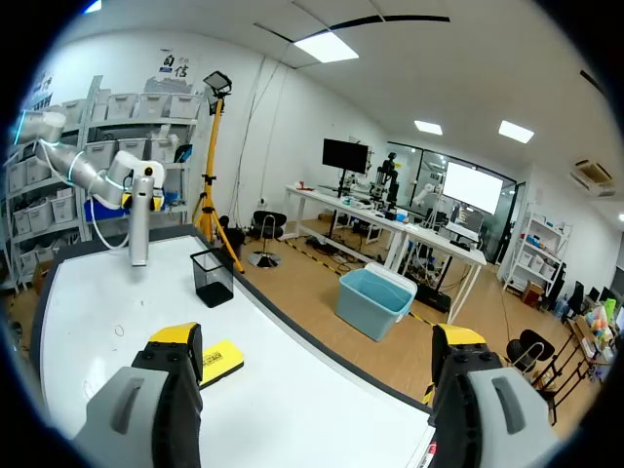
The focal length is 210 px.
What is the distance between the camera and the spot at (449, 99)? Measure in m.
2.20 metres
What is the distance between the camera and the spot at (359, 375)? Measure in m.
0.31 metres
What is the distance between the camera and the spot at (226, 366)? Measure in m.
0.24 metres
